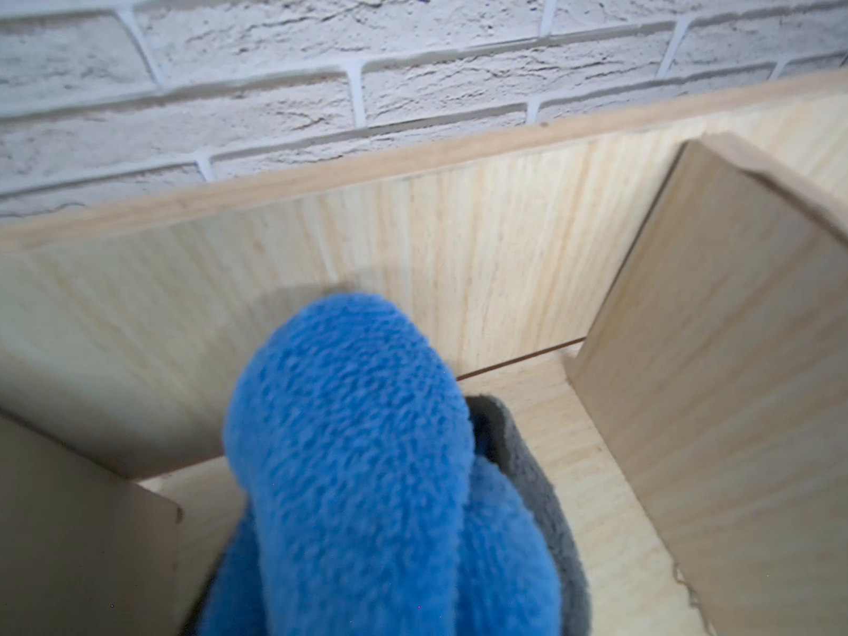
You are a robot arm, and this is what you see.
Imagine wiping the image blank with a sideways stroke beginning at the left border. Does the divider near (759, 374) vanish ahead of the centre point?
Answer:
no
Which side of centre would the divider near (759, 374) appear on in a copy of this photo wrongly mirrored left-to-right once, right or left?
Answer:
left
